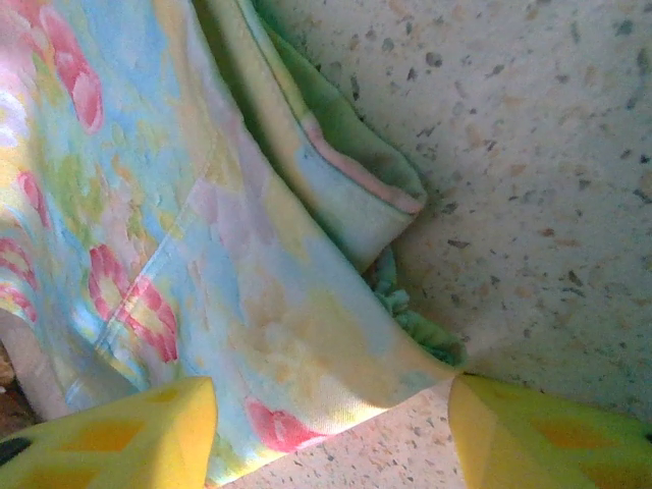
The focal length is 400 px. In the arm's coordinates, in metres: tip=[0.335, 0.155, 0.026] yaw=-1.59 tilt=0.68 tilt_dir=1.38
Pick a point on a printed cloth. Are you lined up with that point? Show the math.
Printed cloth: at (200, 199)
Spot straight below the gripper: (335, 394)
Offset right in the picture ≈ -0.051 m
Offset up in the picture ≈ 0.039 m
Picture right, in the arm's axes = (cos(yaw), sin(yaw)) = (cos(-1.59), sin(-1.59)) = (-0.019, -1.000)
Picture up, in the arm's axes = (-sin(yaw), cos(yaw)) = (1.000, -0.019)
Move = offset right * picture right + offset up * picture up = -0.051 * (-0.019, -1.000) + 0.039 * (1.000, -0.019) = (0.040, 0.050) m
New position = tip + move = (0.335, 0.155) + (0.040, 0.050) = (0.375, 0.205) m
Length of the move = sqrt(0.040^2 + 0.050^2) = 0.064 m
Lined up (within 0.02 m)? 0.064 >= 0.02, so no
